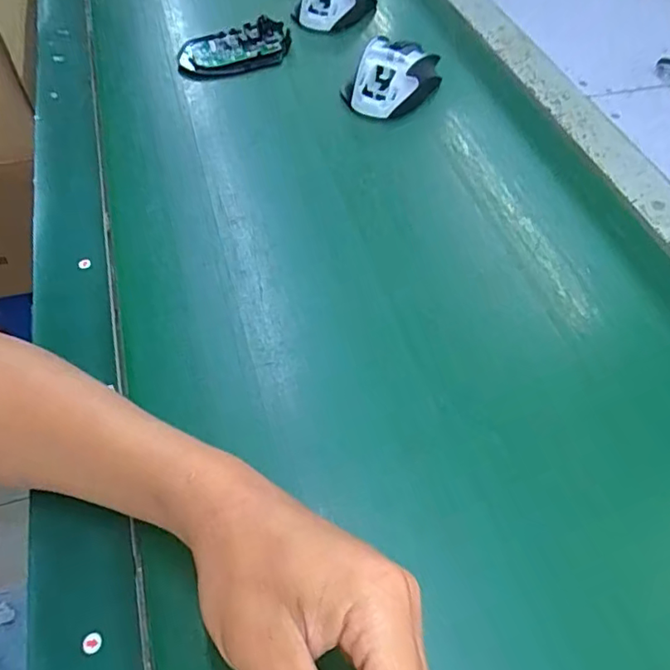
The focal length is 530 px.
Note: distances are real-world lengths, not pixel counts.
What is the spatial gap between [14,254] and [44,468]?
0.54 metres

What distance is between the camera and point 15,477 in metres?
0.25

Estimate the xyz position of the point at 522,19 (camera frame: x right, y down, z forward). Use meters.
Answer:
(0.217, -0.364, 0.612)

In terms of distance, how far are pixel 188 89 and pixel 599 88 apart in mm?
408

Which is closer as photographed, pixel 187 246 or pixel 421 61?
pixel 187 246

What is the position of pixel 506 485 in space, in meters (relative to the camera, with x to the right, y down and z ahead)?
(0.122, 0.107, 0.376)

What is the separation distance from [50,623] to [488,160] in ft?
1.45

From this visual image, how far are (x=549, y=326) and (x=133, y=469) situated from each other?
27.6cm

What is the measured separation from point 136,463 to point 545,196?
0.37m

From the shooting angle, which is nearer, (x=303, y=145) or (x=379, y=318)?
(x=379, y=318)

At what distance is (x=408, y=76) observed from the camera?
479mm

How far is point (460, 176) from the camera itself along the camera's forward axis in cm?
43.9

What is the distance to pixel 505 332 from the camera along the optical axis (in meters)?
0.36

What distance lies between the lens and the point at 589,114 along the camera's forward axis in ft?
1.66

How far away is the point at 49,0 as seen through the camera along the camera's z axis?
571mm

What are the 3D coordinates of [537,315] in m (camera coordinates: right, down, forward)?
(0.139, -0.013, 0.364)

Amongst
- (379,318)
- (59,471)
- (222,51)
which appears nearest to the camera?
(59,471)

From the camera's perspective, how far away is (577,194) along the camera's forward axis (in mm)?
440

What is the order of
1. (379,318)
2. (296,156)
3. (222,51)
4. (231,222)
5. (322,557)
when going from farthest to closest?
1. (222,51)
2. (296,156)
3. (231,222)
4. (379,318)
5. (322,557)

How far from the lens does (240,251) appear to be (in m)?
0.39

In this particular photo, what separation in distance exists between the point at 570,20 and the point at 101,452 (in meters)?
0.69

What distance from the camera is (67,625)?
0.25 m
